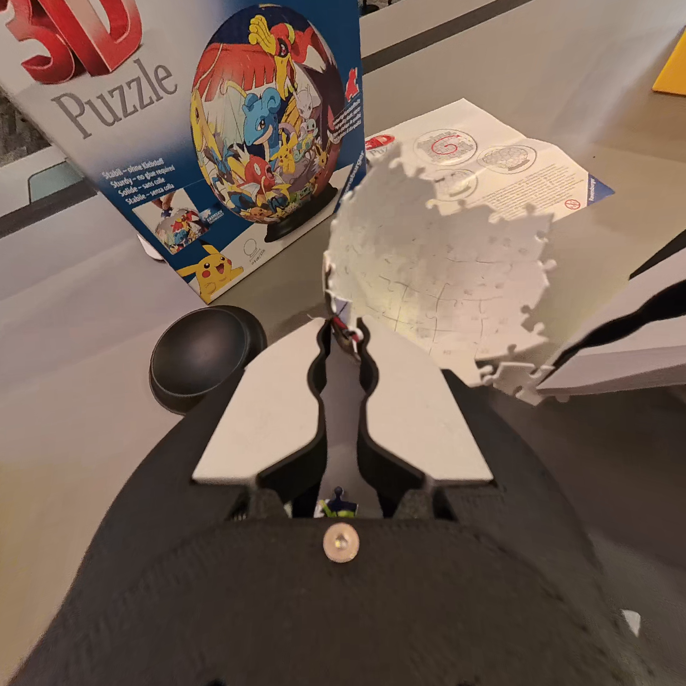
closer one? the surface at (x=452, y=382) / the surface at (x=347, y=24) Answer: surface at (x=452, y=382)
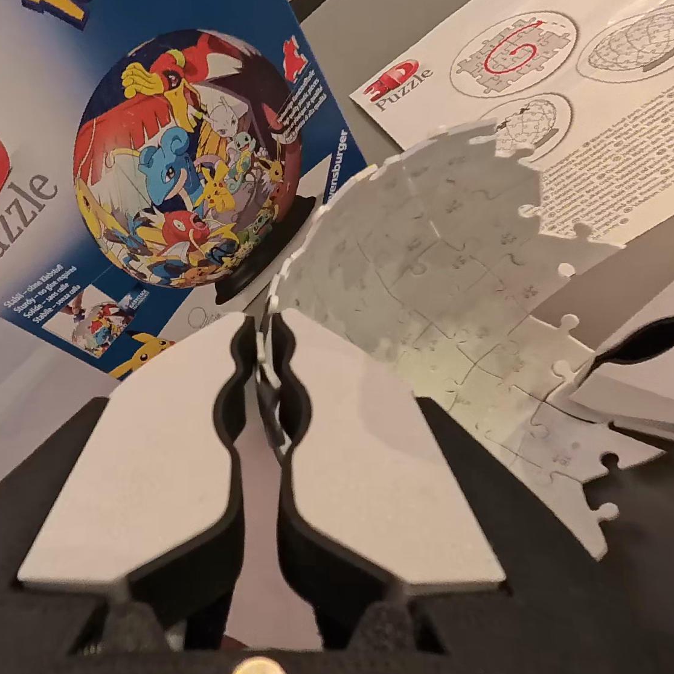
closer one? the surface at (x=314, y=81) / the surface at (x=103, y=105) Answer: surface at (x=103, y=105)
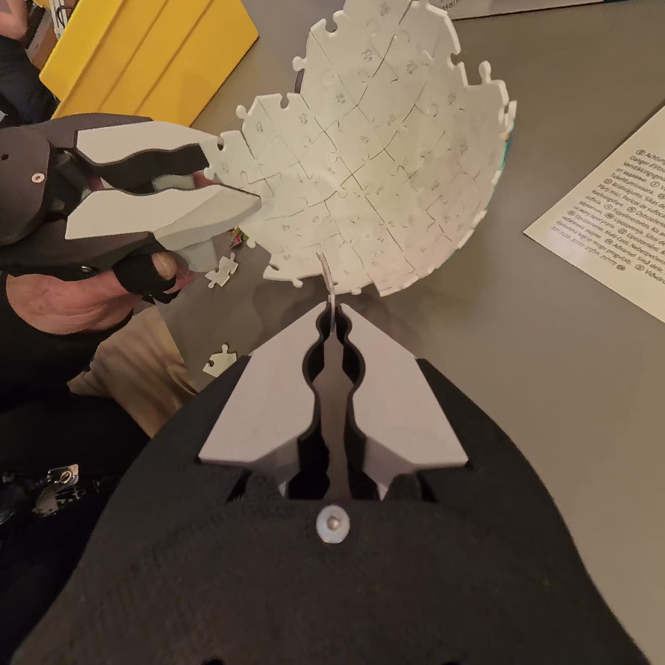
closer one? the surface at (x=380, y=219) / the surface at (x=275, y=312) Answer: surface at (x=380, y=219)
